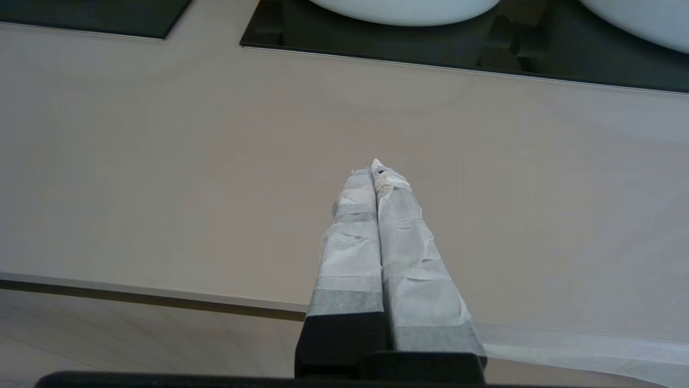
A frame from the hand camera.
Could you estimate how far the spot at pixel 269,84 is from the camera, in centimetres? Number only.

33.9

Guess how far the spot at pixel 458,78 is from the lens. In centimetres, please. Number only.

35.5

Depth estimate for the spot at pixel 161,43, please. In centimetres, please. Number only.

36.7

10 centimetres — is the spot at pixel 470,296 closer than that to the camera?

no

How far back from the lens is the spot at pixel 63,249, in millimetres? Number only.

242

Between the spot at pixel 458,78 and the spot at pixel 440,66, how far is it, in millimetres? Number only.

25

